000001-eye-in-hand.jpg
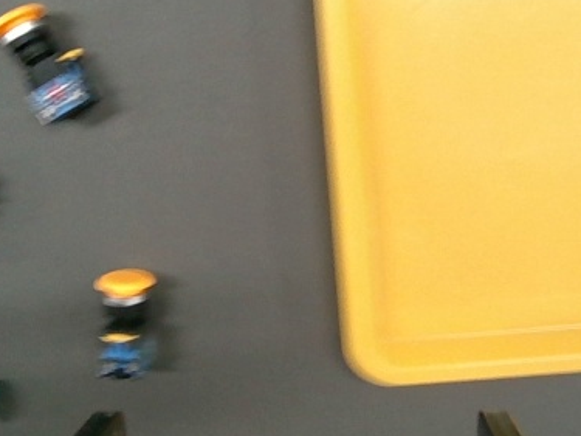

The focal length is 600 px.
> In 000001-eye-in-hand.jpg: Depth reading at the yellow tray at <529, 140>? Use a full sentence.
Along the camera's viewing axis, the yellow tray at <529, 140> is 0.434 m out.
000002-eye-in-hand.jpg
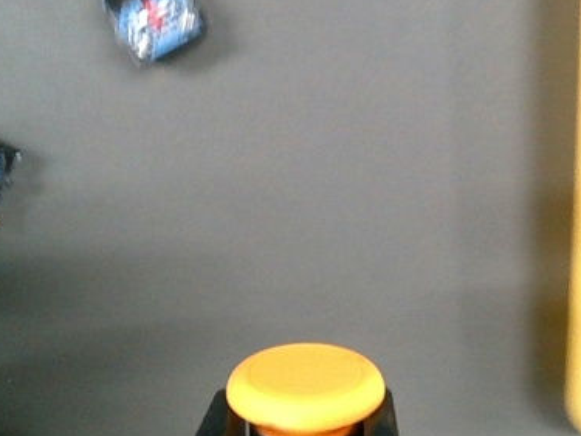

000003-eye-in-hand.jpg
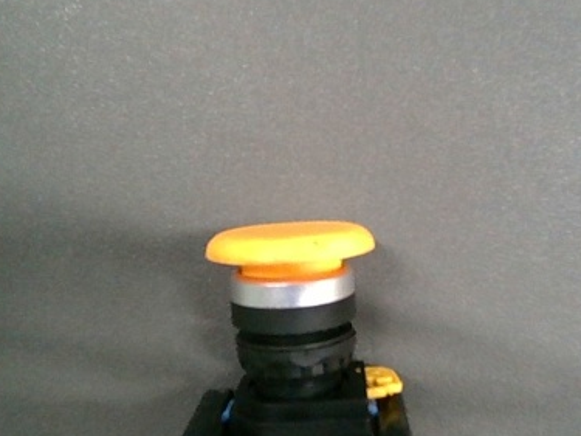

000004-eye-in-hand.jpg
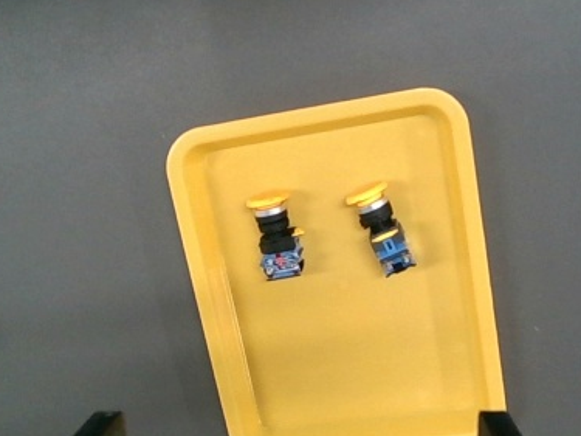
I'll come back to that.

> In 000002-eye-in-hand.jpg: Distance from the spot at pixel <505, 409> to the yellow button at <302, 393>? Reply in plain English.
Straight-line distance, the yellow button at <302, 393> to the spot at pixel <505, 409>: 0.246 m.
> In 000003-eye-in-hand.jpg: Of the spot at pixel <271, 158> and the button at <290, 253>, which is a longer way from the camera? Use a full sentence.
Measured from the camera, the farther of the spot at pixel <271, 158> and the button at <290, 253> is the spot at pixel <271, 158>.
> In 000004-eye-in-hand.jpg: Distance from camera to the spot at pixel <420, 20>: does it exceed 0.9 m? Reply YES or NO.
NO
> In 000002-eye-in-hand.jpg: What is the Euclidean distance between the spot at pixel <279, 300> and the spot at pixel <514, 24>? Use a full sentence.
The distance from the spot at pixel <279, 300> to the spot at pixel <514, 24> is 0.186 m.
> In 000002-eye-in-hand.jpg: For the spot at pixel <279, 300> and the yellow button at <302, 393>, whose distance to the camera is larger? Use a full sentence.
Of the pair the spot at pixel <279, 300> and the yellow button at <302, 393>, the one farther out is the spot at pixel <279, 300>.
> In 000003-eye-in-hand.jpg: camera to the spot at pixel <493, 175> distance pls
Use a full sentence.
Judging by eye, the spot at pixel <493, 175> is 0.159 m from the camera.
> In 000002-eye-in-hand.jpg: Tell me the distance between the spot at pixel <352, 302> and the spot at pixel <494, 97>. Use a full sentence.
The distance separating the spot at pixel <352, 302> and the spot at pixel <494, 97> is roughly 0.131 m.
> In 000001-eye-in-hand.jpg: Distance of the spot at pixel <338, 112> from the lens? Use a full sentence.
The distance between the lens and the spot at pixel <338, 112> is 0.411 m.
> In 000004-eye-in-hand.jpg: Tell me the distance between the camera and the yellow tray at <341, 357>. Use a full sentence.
Judging by eye, the yellow tray at <341, 357> is 0.581 m from the camera.
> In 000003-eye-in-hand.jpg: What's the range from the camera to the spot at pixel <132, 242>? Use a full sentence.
The camera is separated from the spot at pixel <132, 242> by 0.164 m.
